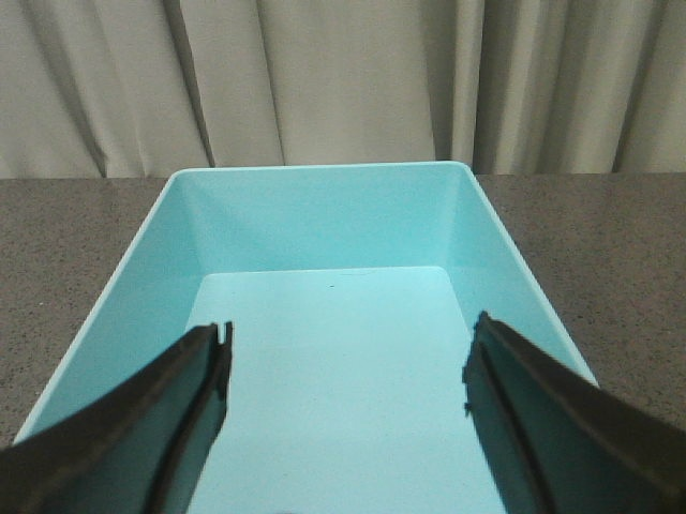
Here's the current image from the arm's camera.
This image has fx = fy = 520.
Prompt: Distance of the spot at (362,99) from camera < 1000 mm? Return JSON.
Response: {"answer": true}

Prompt: Estimate how far from the lens the spot at (306,414) is. (in mm) Return JSON.
Response: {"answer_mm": 339}

Prompt: In this picture, how far from the camera is the spot at (518,408)? (in mm) Return JSON.
Response: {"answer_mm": 92}

Prompt: Say which is more distant from the camera: the box near (333,225) or the spot at (131,260). Return JSON.
Response: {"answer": "box near (333,225)"}

Prompt: how far away is the spot at (597,257) from the camera in this shot
(in mm) Return JSON.
Response: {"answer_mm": 490}

Prompt: Which is nearer to the camera, would you say: the spot at (627,96) or the spot at (40,478)? Return JSON.
Response: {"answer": "spot at (40,478)"}

